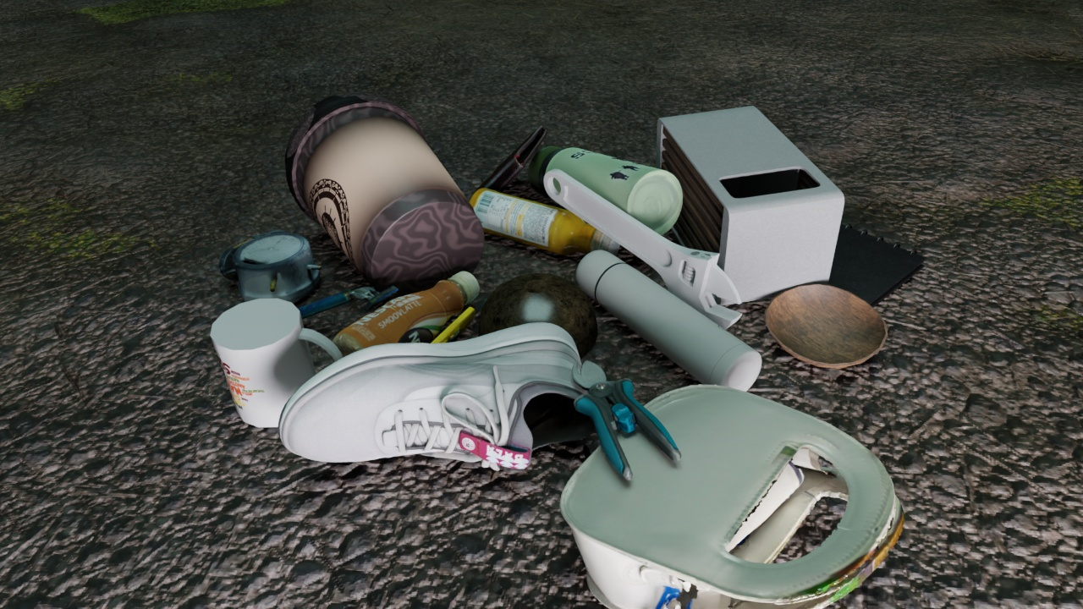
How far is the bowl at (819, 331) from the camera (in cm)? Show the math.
Edges: (766, 326), (886, 326)
Real size across the view ≈ 11.6 cm
Apparent size = 886 - 766 = 120 px
Focal length ≈ 780 px
Distance from the camera = focal length × real size / apparent size = 780 × 11.6 / 120 = 75.4 cm
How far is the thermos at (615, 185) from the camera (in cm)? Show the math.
Edges: (533, 157), (681, 210)
Real size across the view ≈ 18.8 cm
Apparent size = √((681 - 533)² + (210 - 157)²) = 157 px
Distance from the camera = focal length × real size / apparent size = 780 × 18.8 / 157 = 93.4 cm
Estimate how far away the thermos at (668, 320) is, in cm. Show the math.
Edges: (578, 263), (753, 383)
Real size across the view ≈ 20.8 cm
Apparent size = √((753 - 578)² + (383 - 263)²) = 212 px
Distance from the camera = focal length × real size / apparent size = 780 × 20.8 / 212 = 76.5 cm
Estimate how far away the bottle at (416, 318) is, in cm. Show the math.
Edges: (338, 347), (480, 289)
Real size across the view ≈ 15.2 cm
Apparent size = √((480 - 338)² + (347 - 289)²) = 153 px
Distance from the camera = focal length × real size / apparent size = 780 × 15.2 / 153 = 77.5 cm
